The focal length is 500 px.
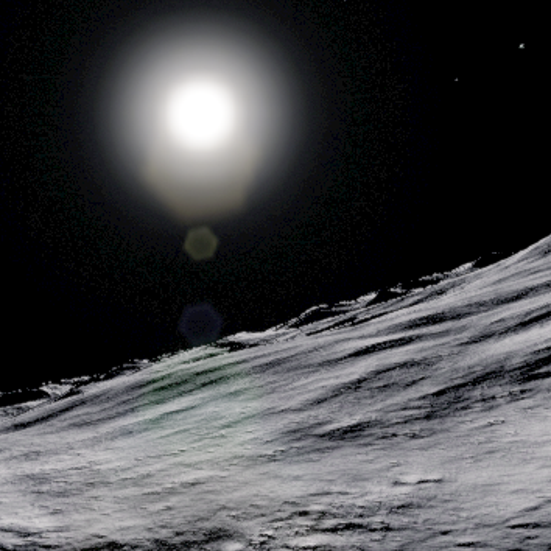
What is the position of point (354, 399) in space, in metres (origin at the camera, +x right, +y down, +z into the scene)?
(6.47, 11.13, 45.36)

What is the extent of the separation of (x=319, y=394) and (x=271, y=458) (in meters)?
18.6

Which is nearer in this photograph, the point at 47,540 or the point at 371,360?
the point at 47,540

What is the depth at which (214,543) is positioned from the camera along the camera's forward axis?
2206 centimetres

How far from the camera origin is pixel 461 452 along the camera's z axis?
26663 mm

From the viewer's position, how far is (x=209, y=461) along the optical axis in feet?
117

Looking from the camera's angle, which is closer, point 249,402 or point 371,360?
point 249,402

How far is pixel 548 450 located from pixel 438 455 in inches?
195

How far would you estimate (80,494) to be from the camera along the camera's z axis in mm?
33276

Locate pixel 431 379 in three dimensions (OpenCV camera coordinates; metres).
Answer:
(12.95, 9.14, 45.43)

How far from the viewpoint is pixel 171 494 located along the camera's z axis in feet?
97.9

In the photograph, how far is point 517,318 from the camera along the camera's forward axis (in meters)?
64.7

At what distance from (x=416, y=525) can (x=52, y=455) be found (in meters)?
47.9

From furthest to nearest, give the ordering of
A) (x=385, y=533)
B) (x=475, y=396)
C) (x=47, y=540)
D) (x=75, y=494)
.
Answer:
(x=475, y=396) > (x=75, y=494) > (x=47, y=540) > (x=385, y=533)

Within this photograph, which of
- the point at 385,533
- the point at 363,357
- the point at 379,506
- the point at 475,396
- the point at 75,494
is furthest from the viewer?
the point at 363,357

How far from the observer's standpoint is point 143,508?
1114 inches

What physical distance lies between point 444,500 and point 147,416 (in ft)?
192

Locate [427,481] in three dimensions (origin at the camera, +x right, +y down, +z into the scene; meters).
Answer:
(6.62, 9.49, 23.87)

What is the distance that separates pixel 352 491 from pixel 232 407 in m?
35.7

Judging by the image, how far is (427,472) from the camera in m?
25.0

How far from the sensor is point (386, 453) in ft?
95.9

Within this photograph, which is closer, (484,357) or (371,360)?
(484,357)

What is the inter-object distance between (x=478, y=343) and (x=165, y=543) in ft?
145
